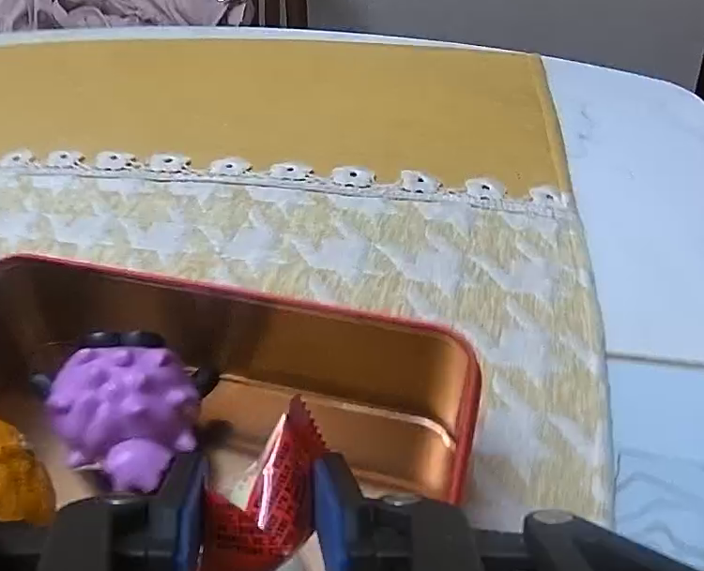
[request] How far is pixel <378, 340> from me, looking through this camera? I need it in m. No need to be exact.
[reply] ~0.22 m
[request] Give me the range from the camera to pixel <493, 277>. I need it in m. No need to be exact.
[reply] ~0.32 m
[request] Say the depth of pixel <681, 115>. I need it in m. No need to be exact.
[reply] ~0.43 m
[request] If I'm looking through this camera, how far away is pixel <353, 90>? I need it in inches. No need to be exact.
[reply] ~17 in
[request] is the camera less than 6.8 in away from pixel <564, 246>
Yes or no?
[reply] no
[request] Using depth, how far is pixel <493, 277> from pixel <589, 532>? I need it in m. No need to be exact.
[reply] ~0.23 m
